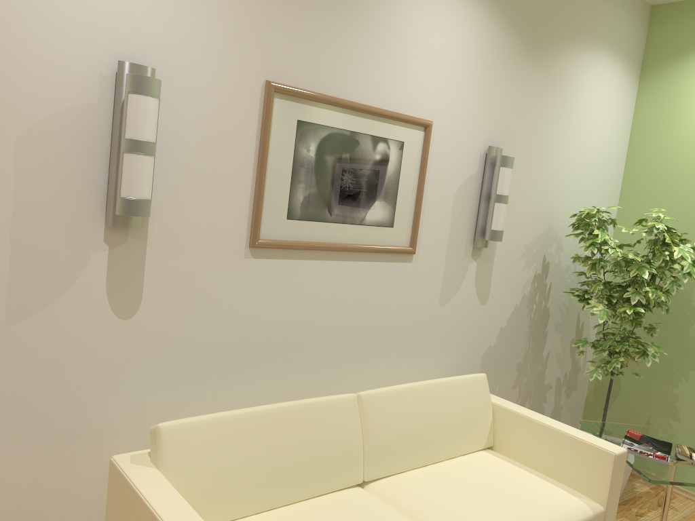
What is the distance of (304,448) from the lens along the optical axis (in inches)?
95.4

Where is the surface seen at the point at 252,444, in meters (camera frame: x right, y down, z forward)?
(-0.36, 0.70, 2.28)

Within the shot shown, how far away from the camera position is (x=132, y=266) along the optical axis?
7.42 ft

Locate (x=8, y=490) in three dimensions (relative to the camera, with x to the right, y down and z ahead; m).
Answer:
(-1.19, 0.81, 2.11)

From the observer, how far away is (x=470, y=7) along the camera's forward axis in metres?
3.17

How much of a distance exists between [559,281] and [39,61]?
3.39 m

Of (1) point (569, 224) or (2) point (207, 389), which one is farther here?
(1) point (569, 224)

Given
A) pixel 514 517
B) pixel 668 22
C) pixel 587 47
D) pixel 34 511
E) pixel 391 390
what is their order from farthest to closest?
pixel 668 22, pixel 587 47, pixel 391 390, pixel 514 517, pixel 34 511

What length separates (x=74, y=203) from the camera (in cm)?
210

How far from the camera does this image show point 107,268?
2202mm

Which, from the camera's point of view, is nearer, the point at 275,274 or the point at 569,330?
the point at 275,274

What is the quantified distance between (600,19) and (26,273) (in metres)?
3.72

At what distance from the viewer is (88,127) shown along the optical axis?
2085 mm

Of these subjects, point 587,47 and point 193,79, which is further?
point 587,47

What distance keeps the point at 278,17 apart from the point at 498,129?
1.54m

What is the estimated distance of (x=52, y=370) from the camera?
7.02 ft

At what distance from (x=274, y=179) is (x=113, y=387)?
105cm

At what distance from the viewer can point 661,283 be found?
4230 millimetres

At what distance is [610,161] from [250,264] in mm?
2971

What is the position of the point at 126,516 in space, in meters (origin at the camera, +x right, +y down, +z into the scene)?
(-0.73, 0.85, 1.99)

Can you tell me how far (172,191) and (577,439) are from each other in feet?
7.10

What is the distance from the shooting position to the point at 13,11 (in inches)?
74.6

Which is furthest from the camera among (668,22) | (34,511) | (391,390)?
(668,22)
